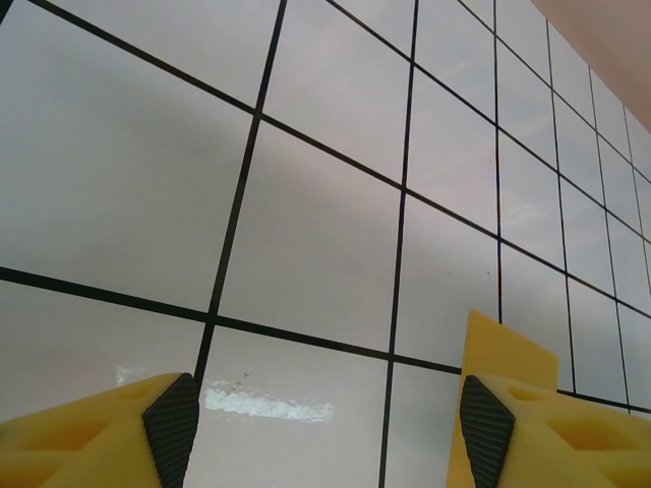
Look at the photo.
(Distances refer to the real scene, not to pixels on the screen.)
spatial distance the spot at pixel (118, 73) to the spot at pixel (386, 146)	14.7 centimetres
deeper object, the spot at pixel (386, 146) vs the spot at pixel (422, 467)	The spot at pixel (386, 146)
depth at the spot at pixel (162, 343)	14.9 centimetres
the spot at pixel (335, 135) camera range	22.2 centimetres
